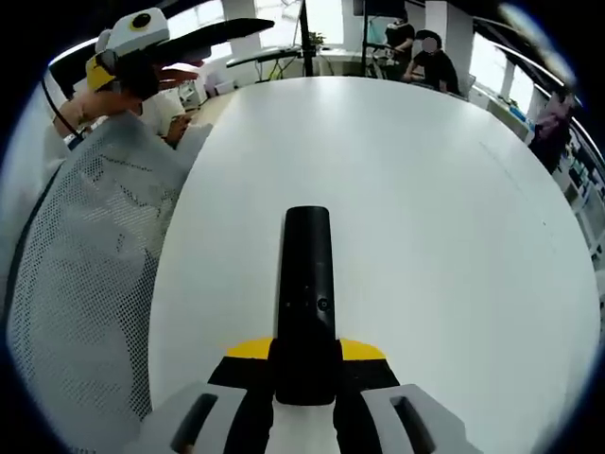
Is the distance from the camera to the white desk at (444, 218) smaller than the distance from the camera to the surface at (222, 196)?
Yes

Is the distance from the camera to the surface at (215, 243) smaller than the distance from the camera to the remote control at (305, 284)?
No

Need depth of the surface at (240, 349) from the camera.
Approx. 8.8 centimetres

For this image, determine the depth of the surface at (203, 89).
Approx. 246.5 centimetres

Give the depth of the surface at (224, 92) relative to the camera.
Approx. 264.1 centimetres

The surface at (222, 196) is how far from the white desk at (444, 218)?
Approx. 24.8 centimetres

